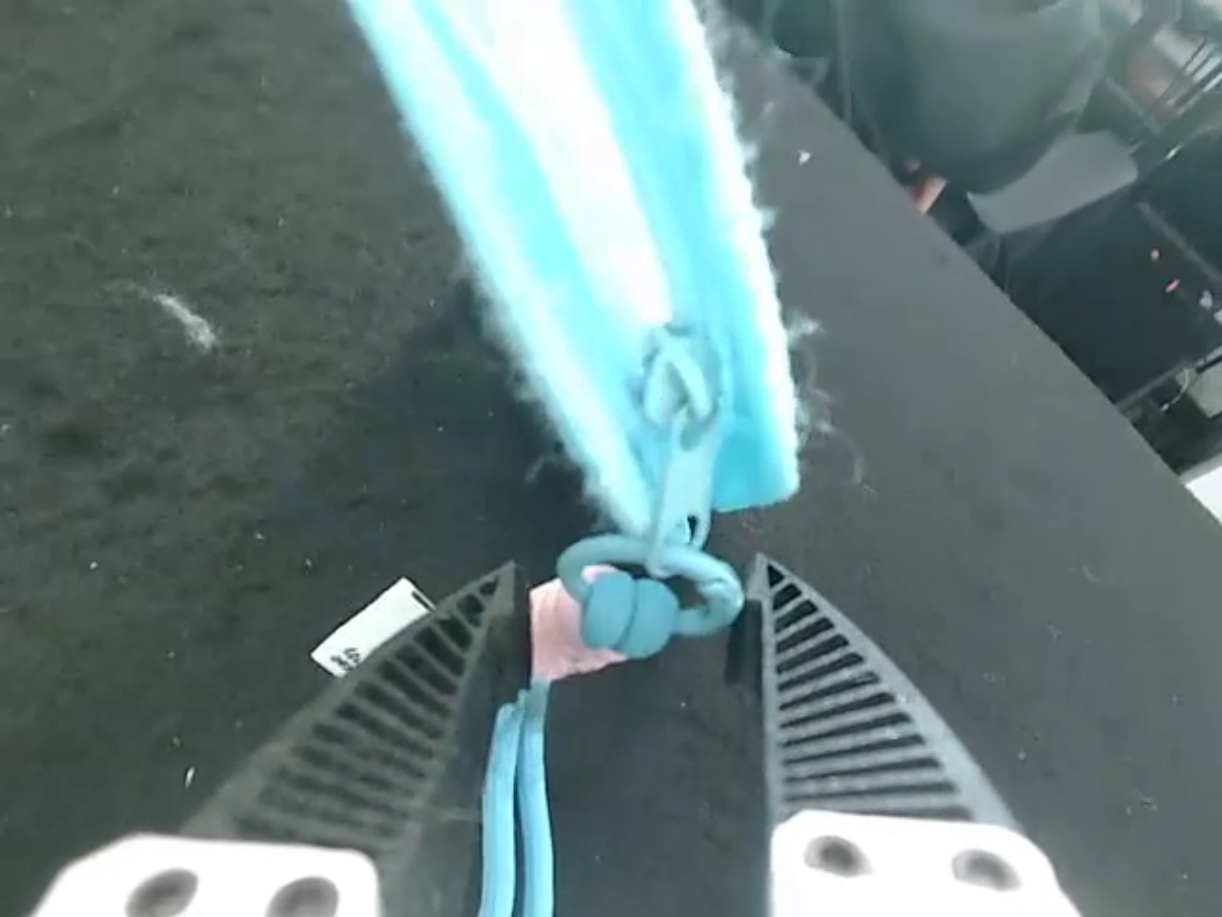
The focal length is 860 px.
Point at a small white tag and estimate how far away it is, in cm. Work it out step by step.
Pixel: (373, 625)
Edge pixels: (322, 667), (420, 590)
Span in pixels = sqrt((420 - 322)^2 + (667 - 590)^2) = 125 px
Real span ≈ 3.0 cm
Distance = focal length * real span / span in pixels = 860 * 3.0 / 125 = 20.6 cm
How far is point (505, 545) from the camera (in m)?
0.241
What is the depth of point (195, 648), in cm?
20.0
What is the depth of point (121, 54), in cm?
27.3
